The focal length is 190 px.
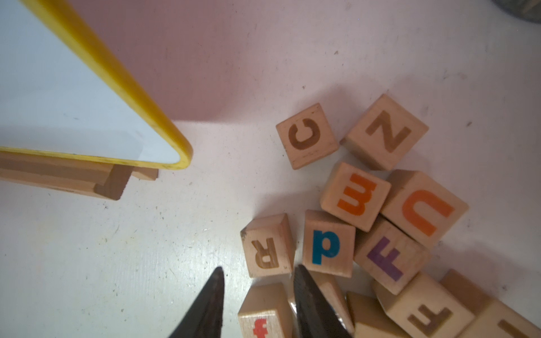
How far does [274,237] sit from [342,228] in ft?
0.14

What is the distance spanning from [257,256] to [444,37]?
189mm

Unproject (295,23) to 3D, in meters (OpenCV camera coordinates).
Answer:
(0.027, -0.109, 0.152)

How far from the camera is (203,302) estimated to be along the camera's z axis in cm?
7.1

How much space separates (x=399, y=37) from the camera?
0.14 metres

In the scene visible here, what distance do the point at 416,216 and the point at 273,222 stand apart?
8.5 cm

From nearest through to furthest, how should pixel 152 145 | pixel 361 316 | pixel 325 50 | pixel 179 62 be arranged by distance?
pixel 152 145, pixel 361 316, pixel 325 50, pixel 179 62

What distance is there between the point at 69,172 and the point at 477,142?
0.918 feet

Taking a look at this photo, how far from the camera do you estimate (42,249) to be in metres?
0.22

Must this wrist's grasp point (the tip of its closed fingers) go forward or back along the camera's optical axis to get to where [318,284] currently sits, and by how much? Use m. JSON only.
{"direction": "forward", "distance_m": 0.026}

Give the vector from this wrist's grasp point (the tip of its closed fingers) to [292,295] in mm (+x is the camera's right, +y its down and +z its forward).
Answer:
(20, 27, 30)

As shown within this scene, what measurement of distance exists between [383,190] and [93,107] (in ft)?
0.48

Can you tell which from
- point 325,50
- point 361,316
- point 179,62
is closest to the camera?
point 361,316

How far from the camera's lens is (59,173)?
13.7 centimetres

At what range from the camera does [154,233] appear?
184mm

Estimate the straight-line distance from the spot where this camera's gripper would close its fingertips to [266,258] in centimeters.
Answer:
3.4

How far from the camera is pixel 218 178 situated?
0.553ft

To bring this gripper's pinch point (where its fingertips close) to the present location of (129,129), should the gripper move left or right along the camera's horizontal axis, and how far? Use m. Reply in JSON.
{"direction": "left", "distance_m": 0.060}

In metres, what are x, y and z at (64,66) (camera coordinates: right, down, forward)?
(-0.062, -0.030, 0.059)

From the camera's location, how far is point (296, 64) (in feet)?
0.50

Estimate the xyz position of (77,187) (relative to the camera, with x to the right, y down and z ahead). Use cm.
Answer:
(-12.1, 1.2, 12.4)

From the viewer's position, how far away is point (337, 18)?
0.14 metres

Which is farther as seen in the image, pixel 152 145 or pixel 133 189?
pixel 133 189

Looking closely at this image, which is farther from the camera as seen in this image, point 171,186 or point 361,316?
point 171,186

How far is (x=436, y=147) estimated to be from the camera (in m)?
0.13

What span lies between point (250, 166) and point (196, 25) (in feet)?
0.43

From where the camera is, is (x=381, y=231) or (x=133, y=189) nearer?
(x=381, y=231)
